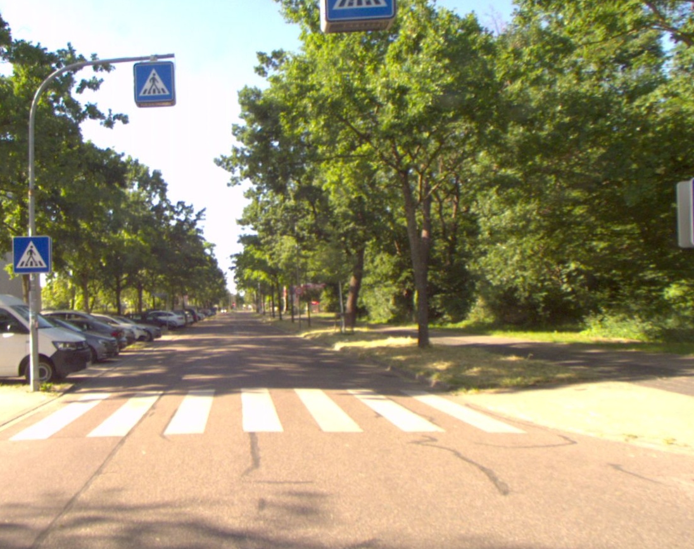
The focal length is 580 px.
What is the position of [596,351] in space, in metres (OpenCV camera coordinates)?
(6.75, 2.27, 18.43)

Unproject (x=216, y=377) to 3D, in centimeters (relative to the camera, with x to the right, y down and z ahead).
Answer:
(-323, 247, 1343)

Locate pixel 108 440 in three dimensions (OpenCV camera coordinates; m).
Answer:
(-3.15, 2.17, 6.97)

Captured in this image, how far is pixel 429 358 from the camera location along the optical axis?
55.3 ft

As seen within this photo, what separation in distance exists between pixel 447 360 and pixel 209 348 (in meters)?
10.9

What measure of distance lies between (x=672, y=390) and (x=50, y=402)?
36.6 feet

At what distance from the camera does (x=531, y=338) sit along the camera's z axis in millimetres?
23706

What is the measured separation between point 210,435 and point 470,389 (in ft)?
19.7

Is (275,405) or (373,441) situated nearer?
(373,441)

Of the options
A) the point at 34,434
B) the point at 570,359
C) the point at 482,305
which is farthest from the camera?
the point at 482,305

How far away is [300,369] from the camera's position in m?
16.1

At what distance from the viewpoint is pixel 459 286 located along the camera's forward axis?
39488mm

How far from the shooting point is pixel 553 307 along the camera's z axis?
30.7 metres

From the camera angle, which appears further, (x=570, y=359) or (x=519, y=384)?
(x=570, y=359)

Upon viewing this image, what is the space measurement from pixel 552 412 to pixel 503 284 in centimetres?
1708

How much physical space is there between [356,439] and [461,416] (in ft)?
8.66

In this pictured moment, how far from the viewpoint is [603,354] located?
1764cm

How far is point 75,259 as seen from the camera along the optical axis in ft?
97.7

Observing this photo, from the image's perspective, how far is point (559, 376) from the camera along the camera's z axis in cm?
1284

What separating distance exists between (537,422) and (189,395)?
233 inches

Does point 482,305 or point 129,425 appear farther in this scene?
point 482,305

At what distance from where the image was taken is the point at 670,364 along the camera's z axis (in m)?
14.8

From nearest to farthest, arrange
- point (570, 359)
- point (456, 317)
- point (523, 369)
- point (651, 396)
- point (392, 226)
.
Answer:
point (651, 396)
point (523, 369)
point (570, 359)
point (456, 317)
point (392, 226)
